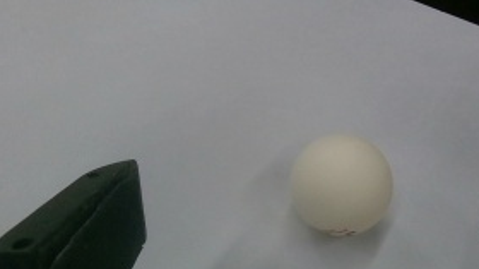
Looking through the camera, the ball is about 13.2 cm away.
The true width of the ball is 3.9 cm.
